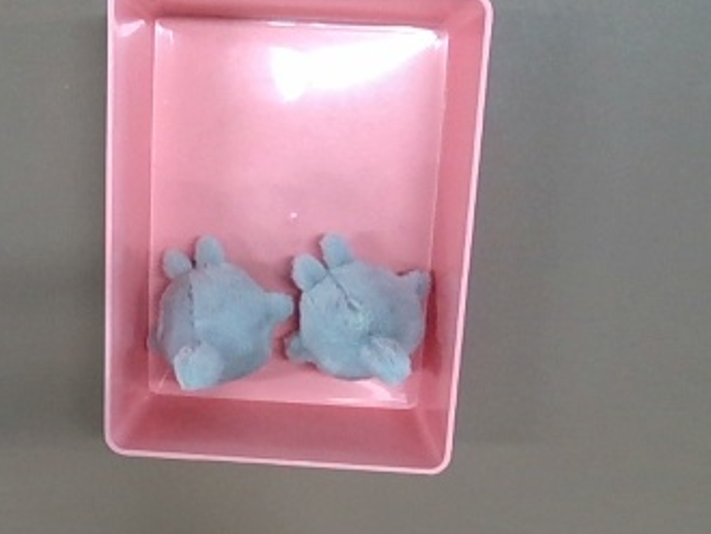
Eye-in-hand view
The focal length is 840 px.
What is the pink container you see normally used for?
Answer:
It is normally used for holding and storing small items.
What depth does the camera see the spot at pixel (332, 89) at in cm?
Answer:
62.7
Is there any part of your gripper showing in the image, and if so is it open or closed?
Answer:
No part of my gripper is in view, so I can't tell whether it is open or closed.
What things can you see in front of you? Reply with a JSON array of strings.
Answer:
["pink plastic bin", "light blue plush toy", "light blue plush toy", "grey surface"]
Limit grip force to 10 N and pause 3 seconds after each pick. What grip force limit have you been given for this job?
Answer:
The grip force limit is 10 N.
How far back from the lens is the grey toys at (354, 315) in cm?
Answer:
60.6
